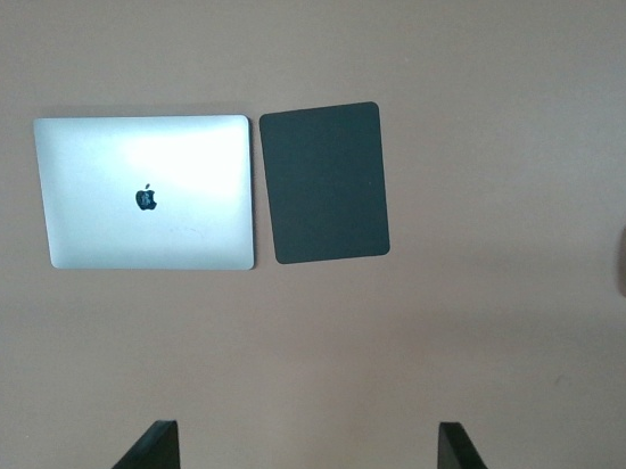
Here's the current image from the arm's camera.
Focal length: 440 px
> Is the silver laptop narrow enough to grasp if the fingers open to 30 centimeters?
[a] No
[b] Yes
b
> Should the silver laptop go left or right if it is to be horizontally centred in this photo?
[a] right
[b] left
a
